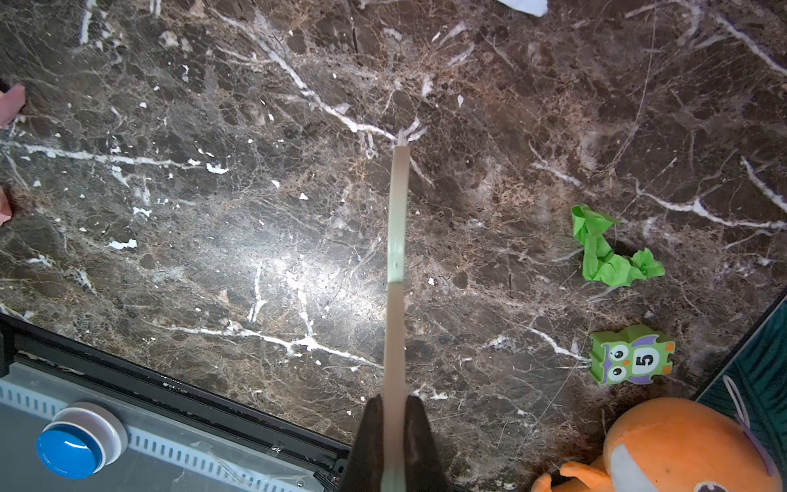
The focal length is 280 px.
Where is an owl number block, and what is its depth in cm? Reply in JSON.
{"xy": [629, 354], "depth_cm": 27.4}
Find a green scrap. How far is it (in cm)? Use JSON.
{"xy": [608, 267], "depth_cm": 25.4}
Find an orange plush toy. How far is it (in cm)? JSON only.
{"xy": [673, 446], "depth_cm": 24.1}
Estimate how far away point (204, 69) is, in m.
0.24
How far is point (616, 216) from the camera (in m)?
0.26
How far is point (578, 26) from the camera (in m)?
0.22
